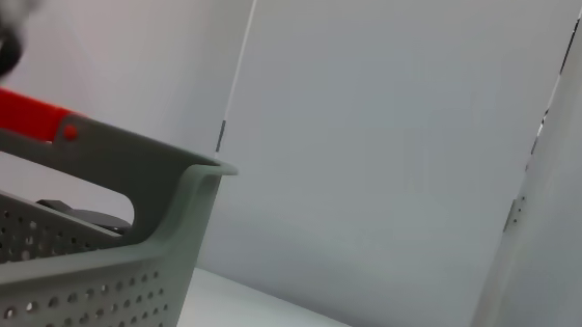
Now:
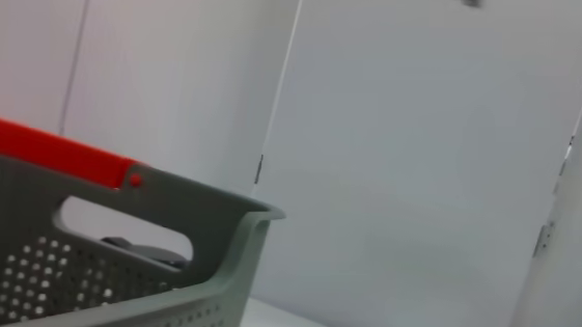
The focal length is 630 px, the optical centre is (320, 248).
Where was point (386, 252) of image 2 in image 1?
[353, 226]
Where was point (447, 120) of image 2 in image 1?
[419, 89]
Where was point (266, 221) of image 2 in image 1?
[214, 177]
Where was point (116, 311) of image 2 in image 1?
[19, 271]
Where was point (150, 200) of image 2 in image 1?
[87, 156]
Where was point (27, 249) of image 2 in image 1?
out of view
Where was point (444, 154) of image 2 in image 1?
[415, 124]
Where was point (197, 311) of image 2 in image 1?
[130, 277]
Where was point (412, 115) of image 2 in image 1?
[382, 82]
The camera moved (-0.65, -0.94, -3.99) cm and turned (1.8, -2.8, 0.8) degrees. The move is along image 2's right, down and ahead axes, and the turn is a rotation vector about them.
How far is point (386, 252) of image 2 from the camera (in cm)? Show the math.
Match in image 1: (353, 226)
Lens distortion: small
With the camera's turn undone = (353, 226) rotated by (-1.8, 2.8, -0.8) degrees = (384, 245)
Parallax in y = 245 − 252 = -7 px, too small to triangulate
Depth ≈ 86.4 cm
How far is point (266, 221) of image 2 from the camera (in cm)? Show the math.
Match in image 1: (214, 177)
Lens distortion: small
With the camera's turn undone = (214, 177) rotated by (-1.8, 2.8, -0.8) degrees = (245, 199)
Parallax in y = 199 − 221 = -22 px
Pixels from centre = 199 − 248 = -49 px
Depth = (focal length × move down − pixels from centre × move ahead) ÷ parallax = (630 × (-0.94) − (-49) × (-3.99)) ÷ (-22) = (-592.2 − 195.51) ÷ (-22) = -787.71 ÷ (-22) = 35.8 cm
